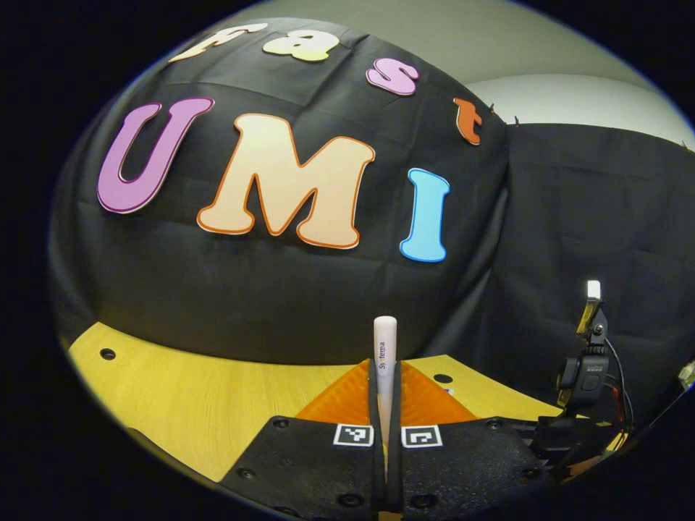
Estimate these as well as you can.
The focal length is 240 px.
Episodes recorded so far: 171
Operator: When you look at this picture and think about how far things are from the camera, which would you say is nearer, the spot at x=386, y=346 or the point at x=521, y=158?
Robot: the spot at x=386, y=346
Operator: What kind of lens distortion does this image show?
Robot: Strong fisheye distortion
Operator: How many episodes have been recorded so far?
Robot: So far, 171 episodes have been recorded.
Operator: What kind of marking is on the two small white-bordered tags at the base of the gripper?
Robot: Each tag has a black-and-white square pattern, like a fiducial marker.
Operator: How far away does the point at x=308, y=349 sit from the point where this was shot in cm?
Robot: 50.6 cm
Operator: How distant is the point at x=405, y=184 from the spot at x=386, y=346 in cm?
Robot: 50.1 cm
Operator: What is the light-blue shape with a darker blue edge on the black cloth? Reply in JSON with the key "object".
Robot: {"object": "letter I"}
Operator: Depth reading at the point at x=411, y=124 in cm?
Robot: 50.7 cm
